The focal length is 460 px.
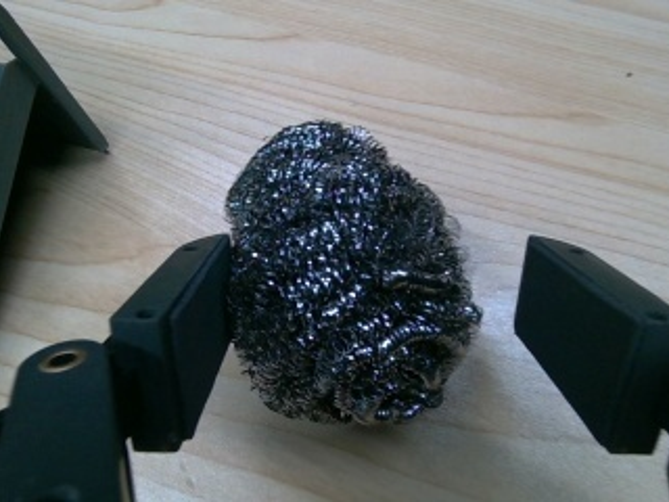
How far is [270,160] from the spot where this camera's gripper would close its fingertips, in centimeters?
3.9

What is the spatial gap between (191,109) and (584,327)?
143 mm

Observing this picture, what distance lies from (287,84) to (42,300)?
0.106 meters

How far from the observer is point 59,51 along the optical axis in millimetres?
183

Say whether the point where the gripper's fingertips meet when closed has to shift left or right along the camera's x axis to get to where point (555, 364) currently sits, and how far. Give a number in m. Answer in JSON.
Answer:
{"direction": "right", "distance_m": 0.030}

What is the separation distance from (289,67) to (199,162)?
50 mm

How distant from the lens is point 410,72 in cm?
16.2

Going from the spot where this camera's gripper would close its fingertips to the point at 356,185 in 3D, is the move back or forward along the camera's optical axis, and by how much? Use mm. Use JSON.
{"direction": "back", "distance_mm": 29}

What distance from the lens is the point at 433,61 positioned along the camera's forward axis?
6.45 inches

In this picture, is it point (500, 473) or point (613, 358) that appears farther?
point (500, 473)

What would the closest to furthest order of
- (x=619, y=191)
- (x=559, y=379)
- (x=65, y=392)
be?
(x=65, y=392) < (x=559, y=379) < (x=619, y=191)

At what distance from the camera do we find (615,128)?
0.478 ft

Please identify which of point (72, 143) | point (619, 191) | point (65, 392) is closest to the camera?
point (65, 392)

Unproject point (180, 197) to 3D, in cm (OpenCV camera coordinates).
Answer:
(-5.0, -1.7, 14.7)

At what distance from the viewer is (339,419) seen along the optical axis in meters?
0.083

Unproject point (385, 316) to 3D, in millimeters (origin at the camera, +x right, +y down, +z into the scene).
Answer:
(8, 11, 75)

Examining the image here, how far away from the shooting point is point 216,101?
0.536 feet

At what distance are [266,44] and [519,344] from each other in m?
0.139

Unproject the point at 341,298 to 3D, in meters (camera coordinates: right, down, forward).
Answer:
(0.001, 0.008, 0.075)

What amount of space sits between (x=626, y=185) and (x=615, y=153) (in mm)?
12

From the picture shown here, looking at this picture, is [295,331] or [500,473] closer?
[295,331]

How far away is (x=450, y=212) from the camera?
0.137 meters

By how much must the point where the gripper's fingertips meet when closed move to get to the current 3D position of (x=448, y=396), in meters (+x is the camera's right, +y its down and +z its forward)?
(0.019, 0.030, 0.002)

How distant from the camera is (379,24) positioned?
17.4cm

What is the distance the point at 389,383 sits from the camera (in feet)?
0.244

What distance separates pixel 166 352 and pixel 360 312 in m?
0.030

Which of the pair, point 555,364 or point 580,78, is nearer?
point 555,364
